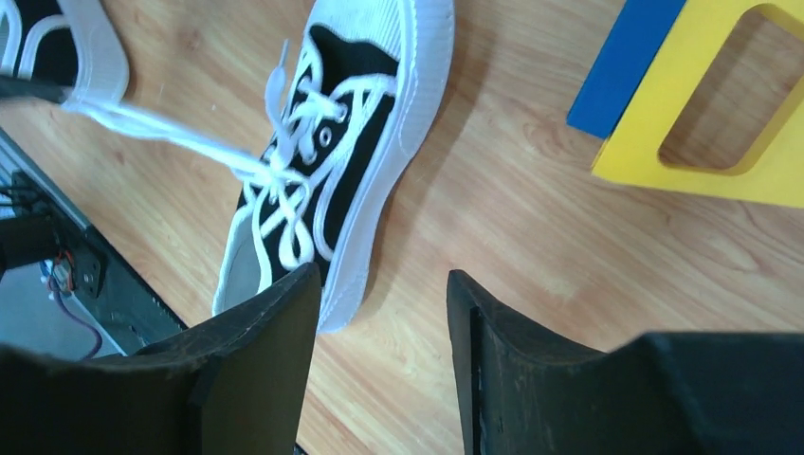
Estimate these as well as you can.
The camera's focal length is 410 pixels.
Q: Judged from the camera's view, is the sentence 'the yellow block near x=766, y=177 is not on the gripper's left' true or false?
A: true
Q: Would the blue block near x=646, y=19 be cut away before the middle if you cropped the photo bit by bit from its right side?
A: yes
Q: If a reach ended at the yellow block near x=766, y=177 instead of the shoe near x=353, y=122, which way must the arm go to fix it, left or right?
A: left
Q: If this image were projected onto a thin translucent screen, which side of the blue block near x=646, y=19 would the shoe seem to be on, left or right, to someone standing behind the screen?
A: right
